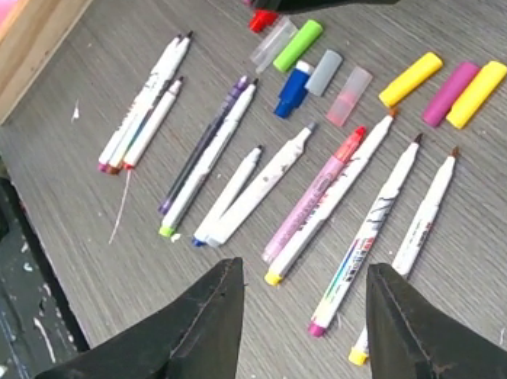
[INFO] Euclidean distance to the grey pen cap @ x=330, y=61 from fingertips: 25.7 centimetres
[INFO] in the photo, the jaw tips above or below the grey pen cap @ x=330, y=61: below
